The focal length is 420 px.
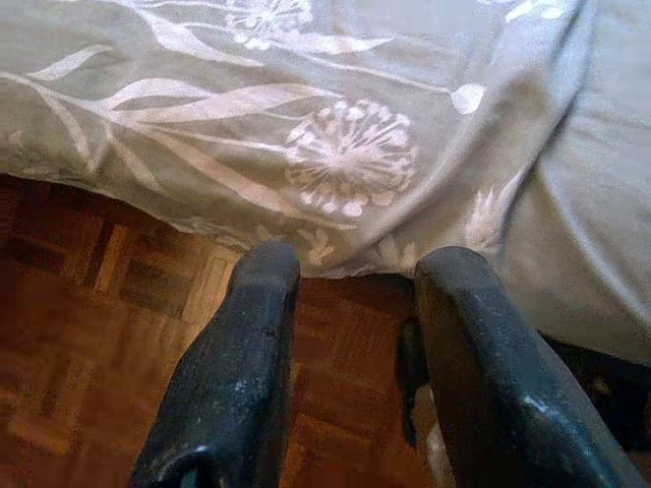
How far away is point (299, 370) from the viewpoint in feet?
2.217

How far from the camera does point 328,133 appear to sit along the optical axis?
0.872 ft

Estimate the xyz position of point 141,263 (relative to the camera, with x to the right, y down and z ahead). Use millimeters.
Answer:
(-327, 40, 738)

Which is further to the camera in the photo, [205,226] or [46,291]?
[46,291]

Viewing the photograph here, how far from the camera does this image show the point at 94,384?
735 millimetres

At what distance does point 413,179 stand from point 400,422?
52.1cm

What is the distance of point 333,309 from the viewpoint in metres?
0.676

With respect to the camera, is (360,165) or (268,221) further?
(268,221)

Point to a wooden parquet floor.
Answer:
(82, 337)

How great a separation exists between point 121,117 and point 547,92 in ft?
0.925

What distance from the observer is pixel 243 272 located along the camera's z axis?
0.274ft

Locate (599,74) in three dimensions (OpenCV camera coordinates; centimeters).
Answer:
(16.4, -9.9, 24.0)

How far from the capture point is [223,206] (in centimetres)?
31.1

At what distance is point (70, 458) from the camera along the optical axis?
73.0 cm

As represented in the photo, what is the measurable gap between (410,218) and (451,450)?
19.5 cm

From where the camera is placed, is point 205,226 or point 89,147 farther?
point 205,226

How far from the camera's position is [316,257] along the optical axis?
0.323 meters

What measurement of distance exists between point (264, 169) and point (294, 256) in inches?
7.62
